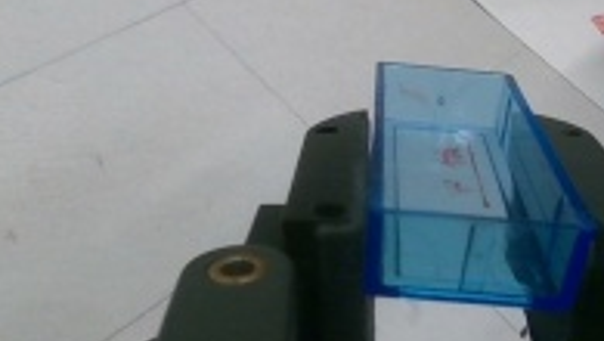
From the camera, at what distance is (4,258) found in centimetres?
19.3

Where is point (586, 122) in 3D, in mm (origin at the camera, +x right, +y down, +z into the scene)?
(107, -18, 242)

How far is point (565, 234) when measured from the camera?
0.08 metres

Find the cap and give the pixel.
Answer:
[469, 190]

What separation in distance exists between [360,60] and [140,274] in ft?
0.36

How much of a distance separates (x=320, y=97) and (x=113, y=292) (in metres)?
0.10

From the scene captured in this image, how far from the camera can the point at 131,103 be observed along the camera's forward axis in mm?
228

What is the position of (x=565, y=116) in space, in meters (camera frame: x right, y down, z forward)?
(0.098, -0.021, 0.243)

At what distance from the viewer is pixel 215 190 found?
0.21 meters

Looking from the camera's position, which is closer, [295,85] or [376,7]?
[295,85]

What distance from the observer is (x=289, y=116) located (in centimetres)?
23.1

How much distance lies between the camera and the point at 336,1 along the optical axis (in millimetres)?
265

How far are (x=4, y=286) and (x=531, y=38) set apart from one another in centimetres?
20.4

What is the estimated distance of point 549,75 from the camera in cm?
25.3

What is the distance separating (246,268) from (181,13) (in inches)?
7.36

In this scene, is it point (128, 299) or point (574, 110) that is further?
point (574, 110)

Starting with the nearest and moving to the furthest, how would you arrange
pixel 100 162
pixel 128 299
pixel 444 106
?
pixel 444 106
pixel 128 299
pixel 100 162

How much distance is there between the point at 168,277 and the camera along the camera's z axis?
0.19 m
